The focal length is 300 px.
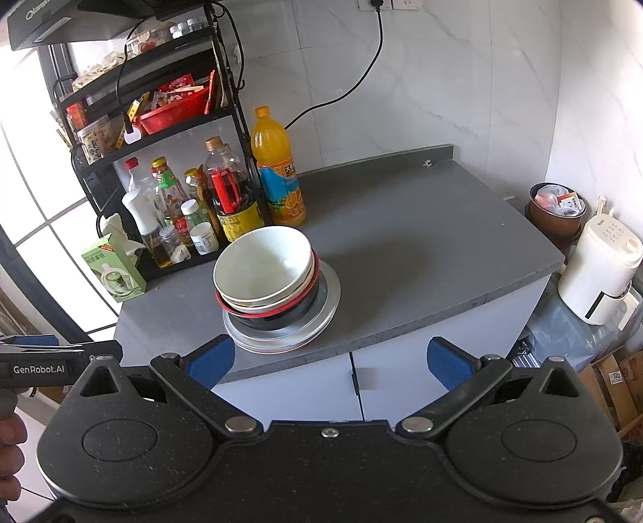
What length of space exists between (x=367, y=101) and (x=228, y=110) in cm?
39.2

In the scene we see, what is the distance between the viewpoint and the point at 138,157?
631 mm

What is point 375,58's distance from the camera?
62.8 cm

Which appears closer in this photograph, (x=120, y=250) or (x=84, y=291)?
(x=120, y=250)

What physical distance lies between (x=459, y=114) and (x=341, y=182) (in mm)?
440

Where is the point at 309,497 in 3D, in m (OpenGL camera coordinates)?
(-0.004, -0.038, -0.038)

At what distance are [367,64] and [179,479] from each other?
826mm

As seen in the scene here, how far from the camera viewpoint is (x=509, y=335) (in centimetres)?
67.6

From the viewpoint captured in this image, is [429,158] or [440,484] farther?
[429,158]

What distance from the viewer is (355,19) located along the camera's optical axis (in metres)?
0.55

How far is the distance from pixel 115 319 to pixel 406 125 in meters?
1.32

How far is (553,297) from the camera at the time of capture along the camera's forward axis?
0.72 meters

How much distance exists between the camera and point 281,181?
0.62 metres

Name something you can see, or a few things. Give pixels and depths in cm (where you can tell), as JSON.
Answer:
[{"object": "white appliance", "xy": [603, 265]}, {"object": "white bowl", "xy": [263, 265], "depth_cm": 49.8}, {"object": "bin", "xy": [556, 208], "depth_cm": 80.2}]

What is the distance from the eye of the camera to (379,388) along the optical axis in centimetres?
64.1

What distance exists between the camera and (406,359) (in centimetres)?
57.3

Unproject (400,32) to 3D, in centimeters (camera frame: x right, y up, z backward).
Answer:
(18.1, 60.9, -58.5)

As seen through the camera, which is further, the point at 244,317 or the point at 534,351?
the point at 534,351
